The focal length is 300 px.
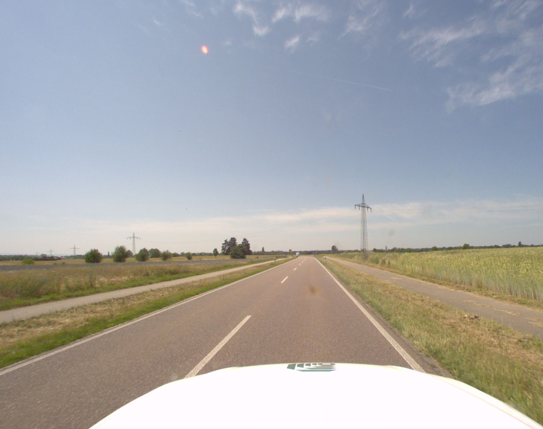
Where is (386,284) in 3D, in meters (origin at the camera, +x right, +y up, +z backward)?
(6.09, -3.62, -14.71)

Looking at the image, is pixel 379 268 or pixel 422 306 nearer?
pixel 422 306

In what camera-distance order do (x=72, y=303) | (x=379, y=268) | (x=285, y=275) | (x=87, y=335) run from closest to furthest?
(x=87, y=335) → (x=72, y=303) → (x=285, y=275) → (x=379, y=268)

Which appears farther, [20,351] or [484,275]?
[484,275]

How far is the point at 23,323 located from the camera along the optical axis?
8422mm

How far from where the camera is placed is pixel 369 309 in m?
7.43

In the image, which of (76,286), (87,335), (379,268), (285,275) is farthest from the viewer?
(379,268)

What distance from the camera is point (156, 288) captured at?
17.3 meters

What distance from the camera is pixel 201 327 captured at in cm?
629

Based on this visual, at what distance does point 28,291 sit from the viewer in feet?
47.4

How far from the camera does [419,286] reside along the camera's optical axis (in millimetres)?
14564

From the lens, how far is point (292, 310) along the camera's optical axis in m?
7.60

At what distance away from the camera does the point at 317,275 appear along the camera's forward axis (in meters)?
19.1

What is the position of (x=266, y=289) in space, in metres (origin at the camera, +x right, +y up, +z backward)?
(-0.18, -3.24, -12.69)

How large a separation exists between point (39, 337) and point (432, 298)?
36.8ft

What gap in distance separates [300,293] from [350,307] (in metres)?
3.31

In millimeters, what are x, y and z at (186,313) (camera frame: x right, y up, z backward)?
(-2203, -2622, -7937)

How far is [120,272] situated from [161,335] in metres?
18.6

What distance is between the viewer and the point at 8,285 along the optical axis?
1390 centimetres

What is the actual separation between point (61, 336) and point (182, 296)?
536 centimetres

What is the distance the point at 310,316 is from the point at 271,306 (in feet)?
5.84

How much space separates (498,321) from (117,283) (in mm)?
20235

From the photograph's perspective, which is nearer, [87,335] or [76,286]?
[87,335]
